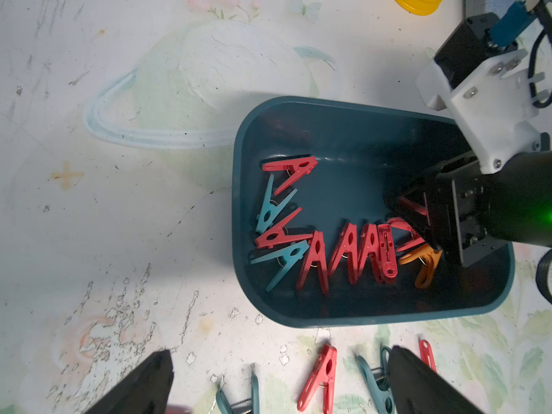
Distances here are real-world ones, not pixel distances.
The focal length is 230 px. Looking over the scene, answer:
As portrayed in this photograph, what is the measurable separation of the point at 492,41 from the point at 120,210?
29.4 cm

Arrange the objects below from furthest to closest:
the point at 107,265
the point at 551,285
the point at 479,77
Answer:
the point at 551,285, the point at 107,265, the point at 479,77

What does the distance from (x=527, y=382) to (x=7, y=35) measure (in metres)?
0.624

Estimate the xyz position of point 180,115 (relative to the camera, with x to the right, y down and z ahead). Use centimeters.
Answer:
(-9.5, -8.4, 23.7)

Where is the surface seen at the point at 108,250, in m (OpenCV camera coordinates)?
(-0.142, 0.035, 0.198)

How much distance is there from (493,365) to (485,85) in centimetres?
27.6

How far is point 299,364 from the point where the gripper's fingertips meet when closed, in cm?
13.9

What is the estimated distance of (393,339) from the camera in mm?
227

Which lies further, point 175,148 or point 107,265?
point 175,148

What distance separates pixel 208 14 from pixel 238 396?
0.363 metres

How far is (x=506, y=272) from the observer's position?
19.4 cm

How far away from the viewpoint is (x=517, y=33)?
5.49 inches

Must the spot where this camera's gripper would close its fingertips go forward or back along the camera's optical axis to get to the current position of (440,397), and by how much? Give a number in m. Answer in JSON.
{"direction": "back", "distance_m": 0.032}

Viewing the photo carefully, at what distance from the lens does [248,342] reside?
201mm

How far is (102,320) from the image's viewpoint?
0.185 metres

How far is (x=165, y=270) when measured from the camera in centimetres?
20.2

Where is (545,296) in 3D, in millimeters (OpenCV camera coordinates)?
(337, 104, 277)

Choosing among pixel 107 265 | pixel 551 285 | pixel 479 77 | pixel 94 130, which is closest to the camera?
pixel 479 77

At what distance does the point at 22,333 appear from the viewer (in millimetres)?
173

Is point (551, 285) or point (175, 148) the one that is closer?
point (175, 148)

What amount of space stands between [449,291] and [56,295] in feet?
1.135

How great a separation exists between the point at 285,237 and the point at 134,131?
17.0 cm

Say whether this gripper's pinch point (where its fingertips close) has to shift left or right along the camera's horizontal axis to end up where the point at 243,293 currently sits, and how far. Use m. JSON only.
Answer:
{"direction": "left", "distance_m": 0.032}

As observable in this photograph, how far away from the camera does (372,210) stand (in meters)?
0.251

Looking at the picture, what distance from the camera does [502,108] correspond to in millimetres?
152

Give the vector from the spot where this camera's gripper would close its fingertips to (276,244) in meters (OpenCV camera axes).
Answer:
(-0.001, -0.021, 0.125)

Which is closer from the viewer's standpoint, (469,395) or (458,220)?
(458,220)
